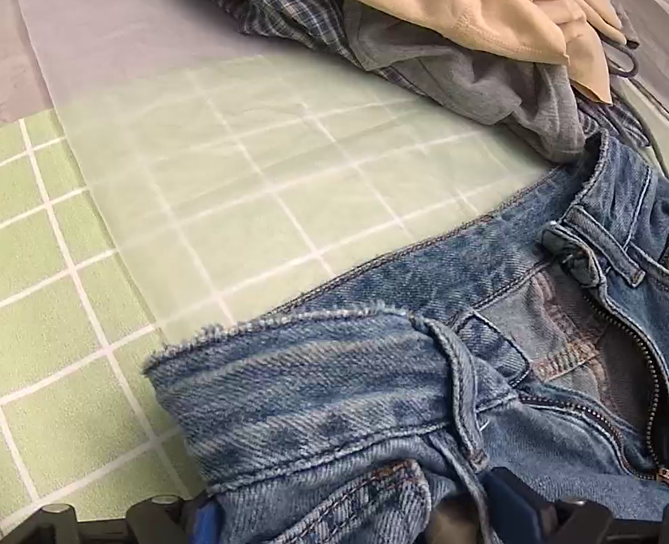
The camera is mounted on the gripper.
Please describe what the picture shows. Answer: The picture shows blue denim jeans with an open zip lying on a green surface with white grid lines, partly covered by a translucent sheet, with grey, tan and plaid fabrics piled behind and the dark tips of a gripper at the lower edge.
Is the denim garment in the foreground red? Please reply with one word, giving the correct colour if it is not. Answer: Blue.
Which object lies further away from the lens, the spot at <28, 433> or the spot at <611, 234>? Answer: the spot at <611, 234>
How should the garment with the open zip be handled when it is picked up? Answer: It should be gripped firmly by the thick waistband, keeping the fingers clear of the zip's metal teeth.
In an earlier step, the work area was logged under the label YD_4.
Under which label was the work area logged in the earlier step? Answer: The work area was logged under the label YD_4.
